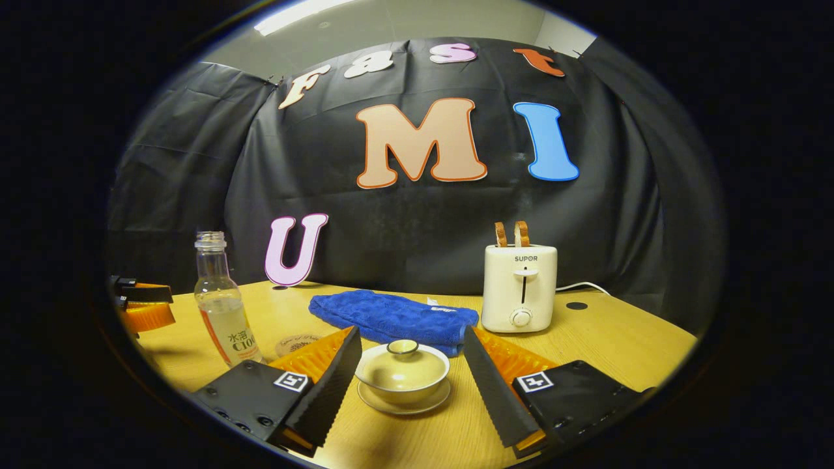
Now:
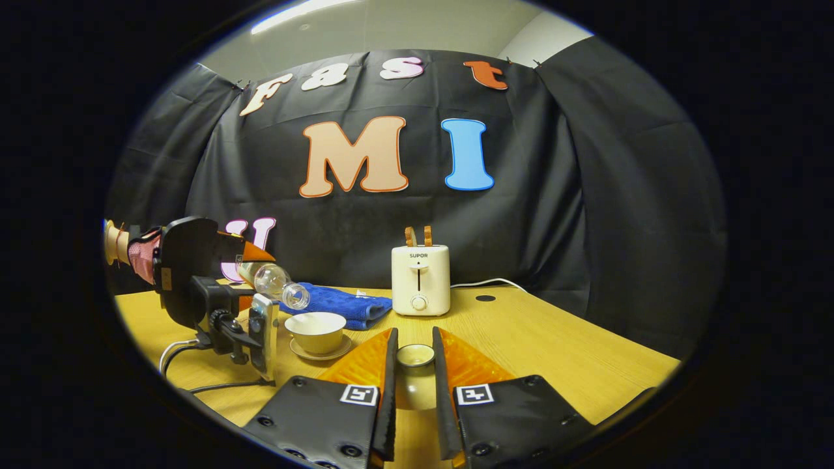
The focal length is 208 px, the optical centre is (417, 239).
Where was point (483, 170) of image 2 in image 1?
[567, 158]
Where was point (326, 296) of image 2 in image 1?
[394, 309]
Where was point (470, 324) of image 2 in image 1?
[575, 339]
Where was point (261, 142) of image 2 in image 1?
[306, 132]
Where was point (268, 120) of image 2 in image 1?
[311, 110]
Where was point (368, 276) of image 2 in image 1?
[437, 279]
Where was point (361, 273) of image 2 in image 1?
[429, 277]
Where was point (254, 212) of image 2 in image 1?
[303, 207]
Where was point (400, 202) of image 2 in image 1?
[478, 193]
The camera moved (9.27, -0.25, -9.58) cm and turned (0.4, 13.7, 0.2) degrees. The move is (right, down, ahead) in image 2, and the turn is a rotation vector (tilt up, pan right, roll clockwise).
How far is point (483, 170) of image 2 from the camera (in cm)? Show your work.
Match in image 1: (567, 158)
Lens distortion: too large to triangulate
Depth by eye ~ 64.1 cm
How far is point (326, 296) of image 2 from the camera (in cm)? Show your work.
Match in image 1: (394, 309)
Lens distortion: too large to triangulate
Depth by eye ~ 48.1 cm
